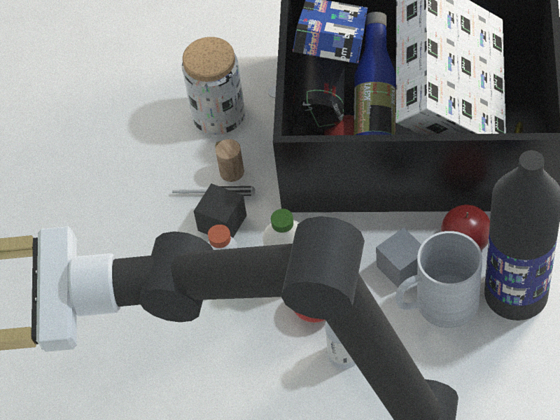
Depth of pixel column 114, row 94 from the viewer? Measure in feet.

7.4 feet

How far is the box seen at column 330, row 30 from me, looking through this camera? Measure in feet.

6.5 feet

what depth is the jar seen at column 213, row 85 at
Measure in feet.

6.9 feet

What distance is there between the jar seen at column 213, row 85 and the box seen at column 330, row 30? Measure in feet.

0.7 feet

